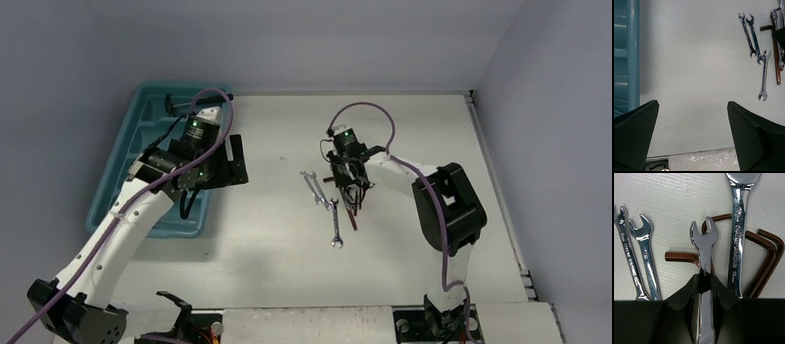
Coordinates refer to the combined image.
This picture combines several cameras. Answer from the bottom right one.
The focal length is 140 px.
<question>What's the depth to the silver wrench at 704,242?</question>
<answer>5.2 in</answer>
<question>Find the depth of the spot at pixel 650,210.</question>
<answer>5.6 in</answer>
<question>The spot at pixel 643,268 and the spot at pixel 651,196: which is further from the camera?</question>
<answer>The spot at pixel 643,268</answer>
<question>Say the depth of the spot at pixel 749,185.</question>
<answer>4.9 in</answer>
